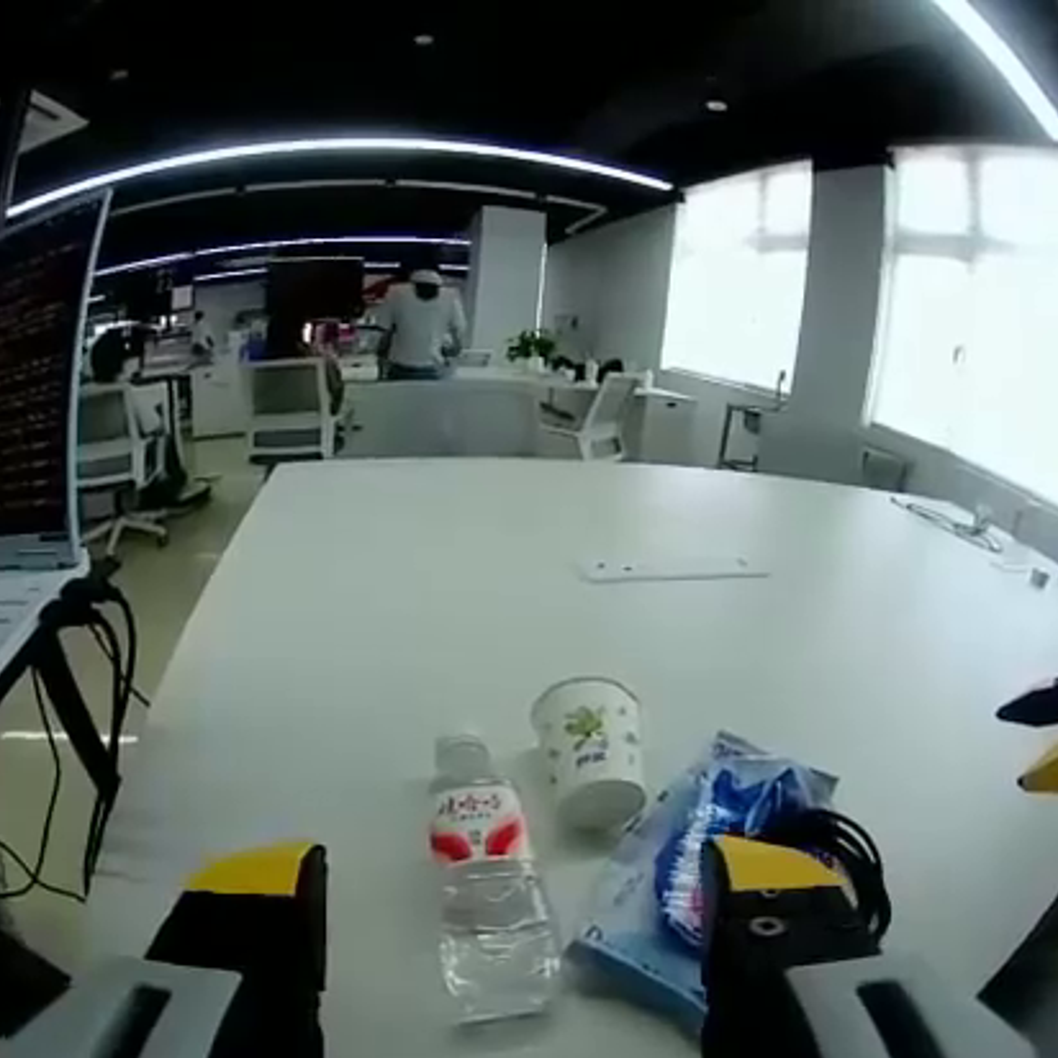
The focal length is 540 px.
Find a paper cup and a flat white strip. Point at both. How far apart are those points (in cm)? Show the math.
Paper cup: at (589, 751), depth ≈ 30.3 cm
Flat white strip: at (674, 568), depth ≈ 68.7 cm
Offset in the image plane ≈ 21.5 cm
Depth offset = 68.7 - 30.3 = 38.4 cm
Distance = sqrt(offset in the image plane^2 + depth offset^2) = sqrt(21.5^2 + 38.4^2) = 44.0 cm
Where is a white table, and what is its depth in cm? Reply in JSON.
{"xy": [448, 553], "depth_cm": 66.9}
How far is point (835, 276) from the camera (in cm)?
233.9
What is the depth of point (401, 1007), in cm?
20.3
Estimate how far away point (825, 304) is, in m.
2.472
